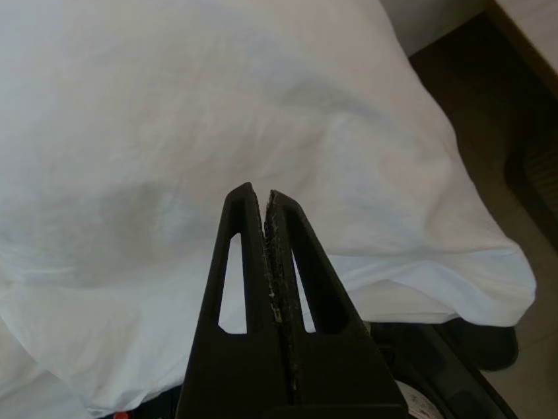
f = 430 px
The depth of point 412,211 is 25.5 centimetres.
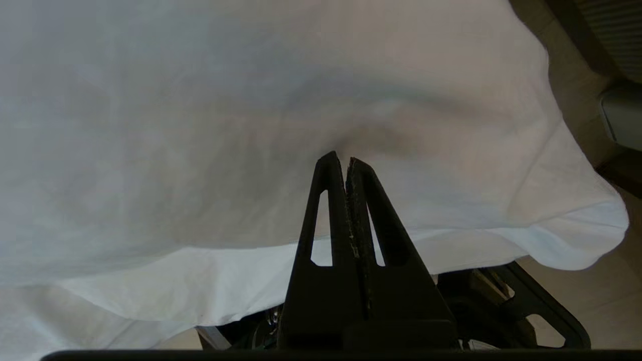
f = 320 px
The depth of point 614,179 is 67.7 centimetres.
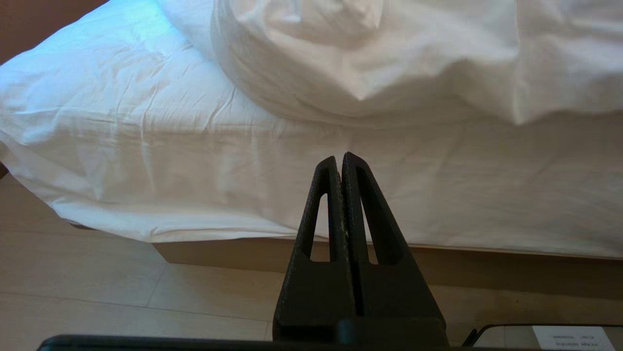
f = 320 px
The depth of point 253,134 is 44.3 centimetres.
